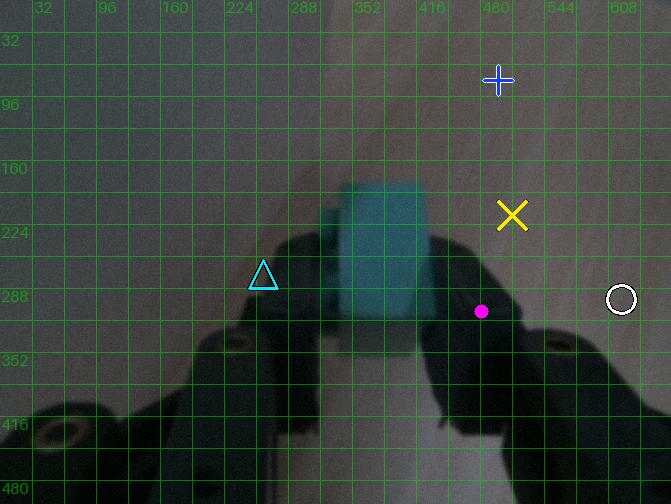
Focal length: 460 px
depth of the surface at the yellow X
21.4 centimeters.
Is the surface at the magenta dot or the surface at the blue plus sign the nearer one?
The surface at the magenta dot.
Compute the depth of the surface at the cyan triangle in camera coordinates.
18.6 centimeters.
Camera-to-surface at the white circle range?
19.8 centimeters.
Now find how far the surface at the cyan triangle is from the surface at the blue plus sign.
17.5 centimeters.
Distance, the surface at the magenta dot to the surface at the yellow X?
15.8 centimeters.
